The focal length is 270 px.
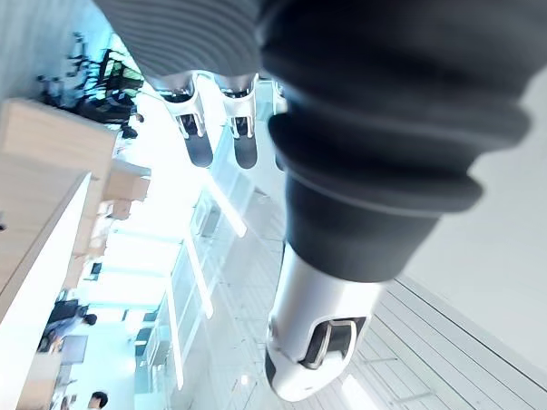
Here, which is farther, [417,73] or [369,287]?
[369,287]

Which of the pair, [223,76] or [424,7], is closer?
[424,7]

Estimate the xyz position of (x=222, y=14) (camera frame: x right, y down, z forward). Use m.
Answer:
(-0.011, -0.042, 0.062)

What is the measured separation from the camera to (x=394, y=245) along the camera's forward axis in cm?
7.1

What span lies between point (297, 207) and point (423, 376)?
8.031 feet

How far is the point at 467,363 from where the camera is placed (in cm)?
170.7

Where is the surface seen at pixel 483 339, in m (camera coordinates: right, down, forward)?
(1.235, 0.791, 1.566)

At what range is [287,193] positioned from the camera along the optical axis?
7.9 centimetres

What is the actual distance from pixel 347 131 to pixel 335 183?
0.44 inches

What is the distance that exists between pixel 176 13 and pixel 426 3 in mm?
52

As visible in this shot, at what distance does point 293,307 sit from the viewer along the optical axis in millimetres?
93

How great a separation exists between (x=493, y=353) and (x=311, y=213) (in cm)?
220.2

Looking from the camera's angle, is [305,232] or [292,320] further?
[292,320]

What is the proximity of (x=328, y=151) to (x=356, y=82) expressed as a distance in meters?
0.015

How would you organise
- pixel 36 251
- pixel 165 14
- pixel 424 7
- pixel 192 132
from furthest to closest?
pixel 36 251, pixel 192 132, pixel 165 14, pixel 424 7

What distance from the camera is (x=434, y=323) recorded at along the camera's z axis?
1896 millimetres

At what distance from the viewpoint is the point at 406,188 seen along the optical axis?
0.188ft

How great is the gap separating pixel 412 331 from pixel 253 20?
7.959ft

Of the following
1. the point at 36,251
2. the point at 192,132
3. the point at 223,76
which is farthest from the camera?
the point at 36,251

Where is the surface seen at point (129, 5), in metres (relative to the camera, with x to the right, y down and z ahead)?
(-0.033, -0.046, 0.065)

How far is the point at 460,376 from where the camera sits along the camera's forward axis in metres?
1.730

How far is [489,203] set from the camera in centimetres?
161.0

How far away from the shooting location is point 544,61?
0.156 ft
